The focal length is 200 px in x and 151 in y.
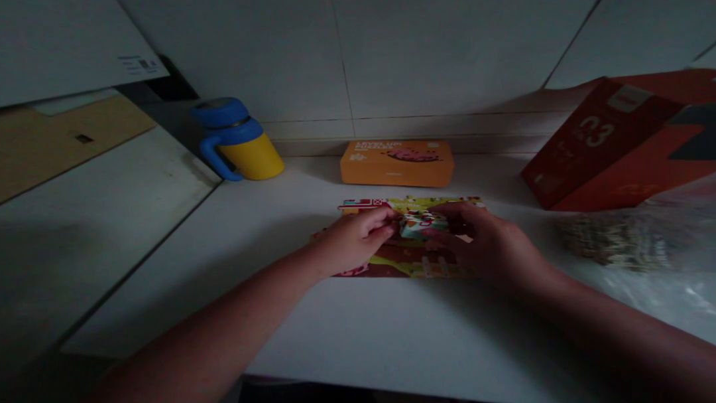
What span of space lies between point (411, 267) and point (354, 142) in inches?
14.44

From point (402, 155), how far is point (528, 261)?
0.980 feet

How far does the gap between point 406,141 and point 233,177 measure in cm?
38.9

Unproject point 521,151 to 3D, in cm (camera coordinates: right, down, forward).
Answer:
(38.2, -15.5, 45.7)

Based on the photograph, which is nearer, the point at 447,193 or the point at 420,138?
the point at 447,193

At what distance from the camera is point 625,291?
0.245 m

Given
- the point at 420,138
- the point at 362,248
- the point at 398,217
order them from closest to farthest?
the point at 362,248
the point at 398,217
the point at 420,138

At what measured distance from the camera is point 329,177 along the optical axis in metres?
0.467

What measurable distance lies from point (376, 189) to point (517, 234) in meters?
0.257

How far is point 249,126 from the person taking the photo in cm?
39.7

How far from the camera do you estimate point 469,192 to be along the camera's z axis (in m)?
0.401

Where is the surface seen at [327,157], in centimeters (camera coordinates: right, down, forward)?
(-7.8, -15.0, 52.3)

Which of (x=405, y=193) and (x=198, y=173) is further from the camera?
(x=198, y=173)

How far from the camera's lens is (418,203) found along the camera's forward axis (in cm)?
38.6

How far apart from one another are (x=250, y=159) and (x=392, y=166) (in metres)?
0.301

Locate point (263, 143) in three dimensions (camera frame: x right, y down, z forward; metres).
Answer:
(-0.200, -0.164, 0.435)

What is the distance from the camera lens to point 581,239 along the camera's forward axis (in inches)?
10.69

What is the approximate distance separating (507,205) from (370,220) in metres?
0.276

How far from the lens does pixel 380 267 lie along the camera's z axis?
1.001ft

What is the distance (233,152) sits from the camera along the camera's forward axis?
0.415 meters

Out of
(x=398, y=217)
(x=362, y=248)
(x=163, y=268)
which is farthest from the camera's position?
(x=163, y=268)

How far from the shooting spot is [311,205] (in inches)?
16.32

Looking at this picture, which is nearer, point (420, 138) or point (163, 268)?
point (163, 268)
